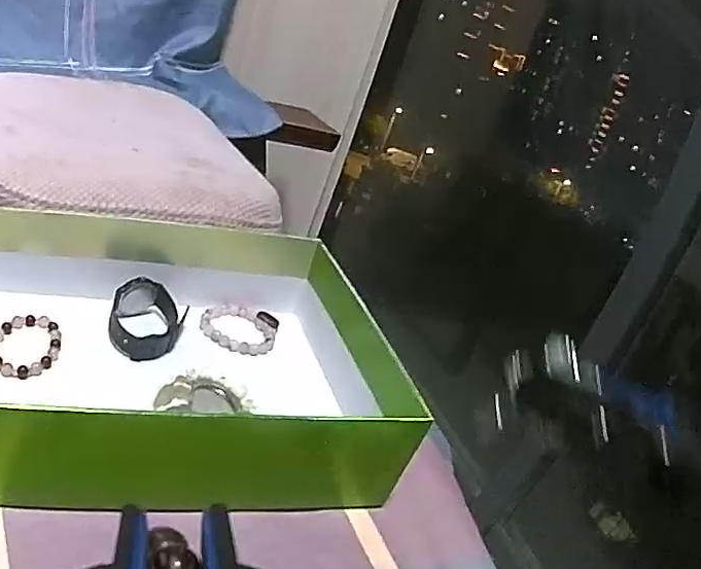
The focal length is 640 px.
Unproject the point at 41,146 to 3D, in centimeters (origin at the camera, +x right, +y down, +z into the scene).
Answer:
(-24.9, -12.1, 47.3)

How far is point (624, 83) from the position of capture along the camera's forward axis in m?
0.846

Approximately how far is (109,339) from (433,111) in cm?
94.8

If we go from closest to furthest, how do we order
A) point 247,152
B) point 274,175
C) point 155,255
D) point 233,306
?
point 155,255, point 233,306, point 247,152, point 274,175

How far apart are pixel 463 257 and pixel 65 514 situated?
0.925m

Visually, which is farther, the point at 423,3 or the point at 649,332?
the point at 423,3

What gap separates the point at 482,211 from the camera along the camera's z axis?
1.094 metres

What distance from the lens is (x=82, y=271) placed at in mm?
422

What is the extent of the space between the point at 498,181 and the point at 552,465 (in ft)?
1.535

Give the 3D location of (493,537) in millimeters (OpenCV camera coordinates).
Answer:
(248, 389, 945)

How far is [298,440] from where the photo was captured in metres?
0.305

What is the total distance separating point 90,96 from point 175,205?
0.884ft

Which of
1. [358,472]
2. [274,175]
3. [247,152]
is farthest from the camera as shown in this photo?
[274,175]

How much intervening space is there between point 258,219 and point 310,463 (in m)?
0.257

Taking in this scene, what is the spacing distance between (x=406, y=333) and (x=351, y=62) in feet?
1.824

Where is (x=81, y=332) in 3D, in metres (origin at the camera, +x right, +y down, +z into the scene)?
(-0.182, 0.031, 0.401)

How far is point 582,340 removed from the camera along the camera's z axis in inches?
34.94

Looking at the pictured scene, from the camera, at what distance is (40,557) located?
249 millimetres

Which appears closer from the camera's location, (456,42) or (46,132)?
(46,132)

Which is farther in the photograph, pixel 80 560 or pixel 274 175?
pixel 274 175

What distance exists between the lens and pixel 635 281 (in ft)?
2.592

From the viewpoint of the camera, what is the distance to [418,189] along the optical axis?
1232 mm

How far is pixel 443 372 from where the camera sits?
1.127m
